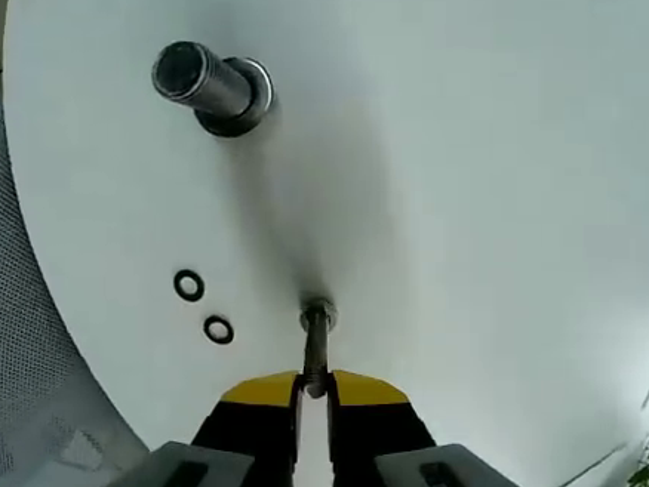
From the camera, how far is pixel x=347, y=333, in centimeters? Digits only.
17.2
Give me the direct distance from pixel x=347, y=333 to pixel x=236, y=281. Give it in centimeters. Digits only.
6.9
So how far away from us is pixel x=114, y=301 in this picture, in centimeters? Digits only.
17.3
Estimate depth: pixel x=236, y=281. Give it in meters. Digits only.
0.165
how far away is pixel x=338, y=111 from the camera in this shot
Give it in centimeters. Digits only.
13.8
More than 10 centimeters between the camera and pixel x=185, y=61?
nope
